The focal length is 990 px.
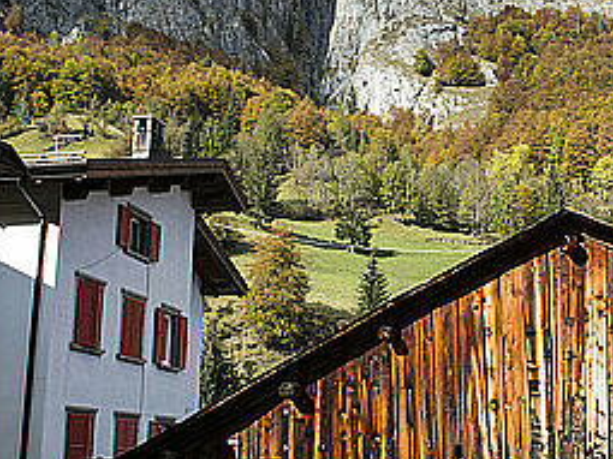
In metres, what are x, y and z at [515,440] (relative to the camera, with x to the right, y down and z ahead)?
(2.58, 2.61, 12.00)

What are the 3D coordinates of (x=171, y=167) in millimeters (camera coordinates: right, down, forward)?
(-2981, -1400, 22581)

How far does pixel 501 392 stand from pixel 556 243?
202 centimetres

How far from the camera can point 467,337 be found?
12492 millimetres

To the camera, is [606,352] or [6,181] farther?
[6,181]

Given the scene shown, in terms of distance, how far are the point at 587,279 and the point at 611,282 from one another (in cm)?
30

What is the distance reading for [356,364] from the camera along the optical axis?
1283 centimetres

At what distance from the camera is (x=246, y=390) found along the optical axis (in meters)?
12.8

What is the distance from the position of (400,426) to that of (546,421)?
1.85m

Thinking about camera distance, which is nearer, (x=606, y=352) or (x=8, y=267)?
(x=606, y=352)

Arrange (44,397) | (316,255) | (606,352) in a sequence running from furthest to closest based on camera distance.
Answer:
(316,255) → (44,397) → (606,352)

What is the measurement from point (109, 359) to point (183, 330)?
407cm

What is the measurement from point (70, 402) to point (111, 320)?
90.7 inches

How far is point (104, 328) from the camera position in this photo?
21.8 meters

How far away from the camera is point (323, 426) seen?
12.8 m

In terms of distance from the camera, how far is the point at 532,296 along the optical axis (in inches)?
487

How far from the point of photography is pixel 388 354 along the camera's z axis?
12753 millimetres

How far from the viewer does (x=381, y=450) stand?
1250 cm

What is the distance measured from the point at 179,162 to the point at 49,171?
329 cm

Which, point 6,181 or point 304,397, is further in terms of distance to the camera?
point 6,181

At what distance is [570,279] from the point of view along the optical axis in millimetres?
12260

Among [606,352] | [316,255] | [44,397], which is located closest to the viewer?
[606,352]

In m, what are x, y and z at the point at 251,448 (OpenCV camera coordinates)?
(-0.70, 2.83, 12.95)
